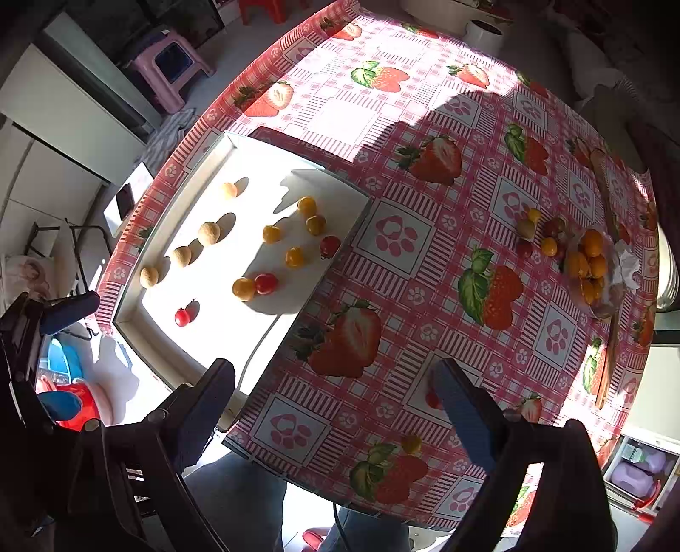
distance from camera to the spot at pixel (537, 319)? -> 246 millimeters
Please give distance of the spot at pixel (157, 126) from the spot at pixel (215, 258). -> 1378 millimeters
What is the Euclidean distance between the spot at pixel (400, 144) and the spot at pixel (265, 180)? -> 172 millimeters
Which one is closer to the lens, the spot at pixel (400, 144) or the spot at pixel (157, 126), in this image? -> the spot at pixel (400, 144)
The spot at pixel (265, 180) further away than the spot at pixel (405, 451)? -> yes
